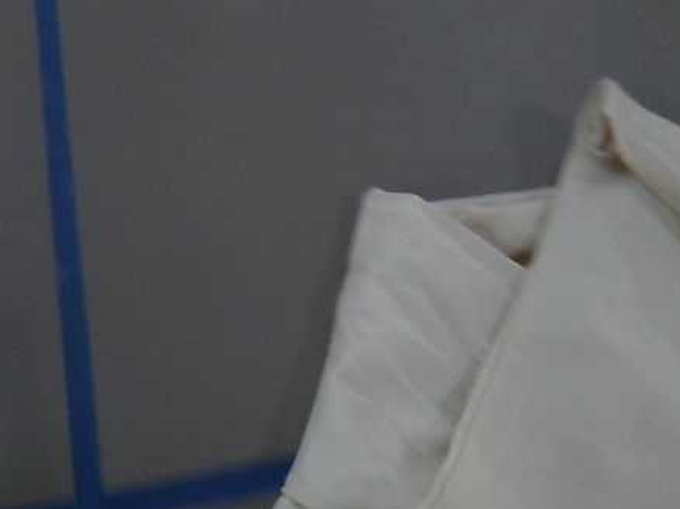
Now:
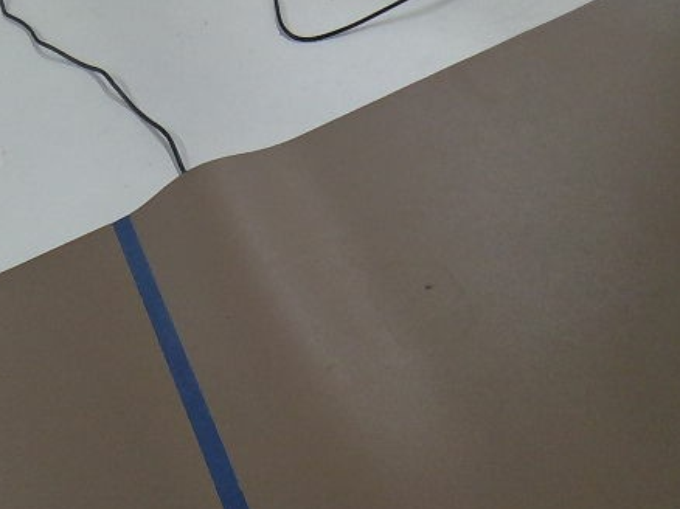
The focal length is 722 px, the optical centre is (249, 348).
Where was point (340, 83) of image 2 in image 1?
out of view
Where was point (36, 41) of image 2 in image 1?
out of view
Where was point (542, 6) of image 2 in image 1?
out of view
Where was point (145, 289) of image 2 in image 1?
out of view
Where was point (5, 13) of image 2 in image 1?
out of view
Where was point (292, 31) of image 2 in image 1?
out of view
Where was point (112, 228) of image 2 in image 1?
out of view
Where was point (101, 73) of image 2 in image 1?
out of view
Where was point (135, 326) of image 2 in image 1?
out of view
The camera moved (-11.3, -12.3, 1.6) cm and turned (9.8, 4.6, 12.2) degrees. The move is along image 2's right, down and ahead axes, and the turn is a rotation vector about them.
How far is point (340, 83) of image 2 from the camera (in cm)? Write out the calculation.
In image 1: out of view, so can't triangulate
Depth by eye ≈ 54.4 cm
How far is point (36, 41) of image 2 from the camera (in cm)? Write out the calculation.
In image 1: out of view, so can't triangulate
Depth by eye ≈ 63.8 cm
